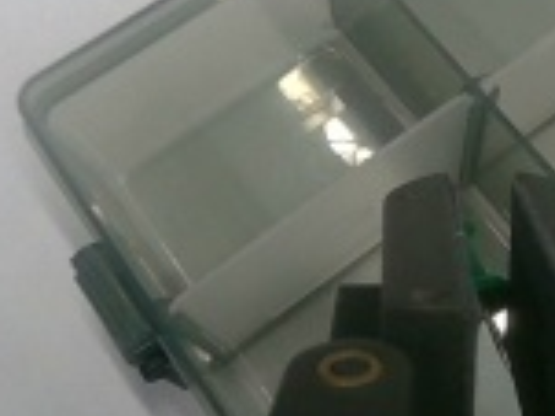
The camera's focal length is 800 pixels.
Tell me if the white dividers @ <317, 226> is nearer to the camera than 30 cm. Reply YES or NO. YES
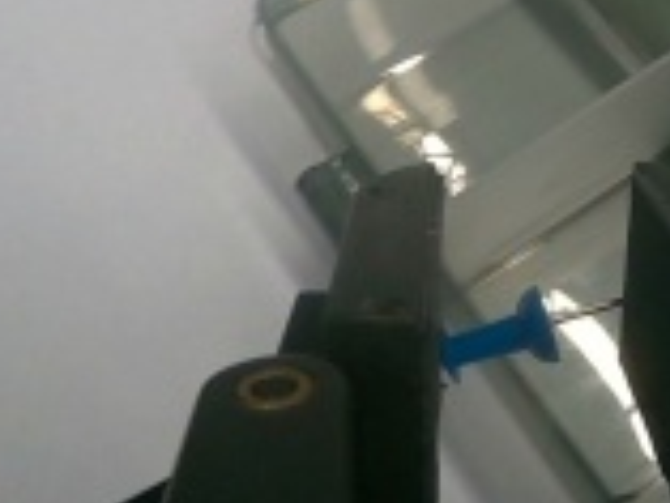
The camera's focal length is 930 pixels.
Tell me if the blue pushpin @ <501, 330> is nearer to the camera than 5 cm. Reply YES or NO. NO
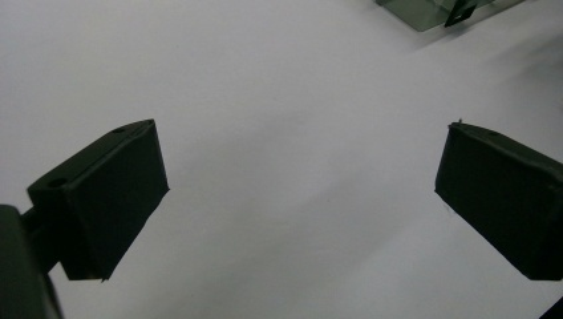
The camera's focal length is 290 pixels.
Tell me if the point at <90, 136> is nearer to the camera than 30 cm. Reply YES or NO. YES
